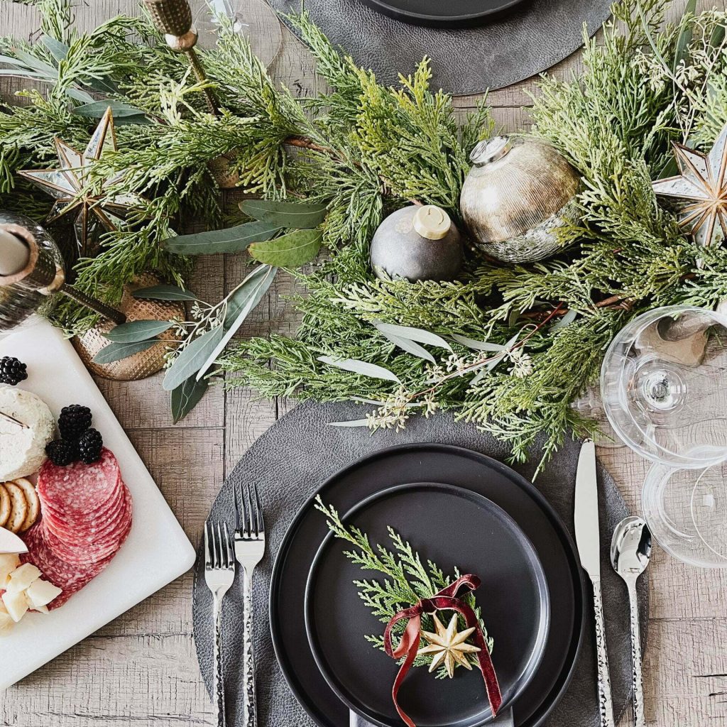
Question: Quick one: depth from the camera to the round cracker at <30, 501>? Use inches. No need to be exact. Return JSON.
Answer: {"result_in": 35}

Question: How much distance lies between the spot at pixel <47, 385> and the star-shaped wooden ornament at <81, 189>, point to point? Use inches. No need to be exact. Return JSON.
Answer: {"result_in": 7}

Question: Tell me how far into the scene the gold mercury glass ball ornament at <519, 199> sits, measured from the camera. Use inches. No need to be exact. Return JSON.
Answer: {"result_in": 32}

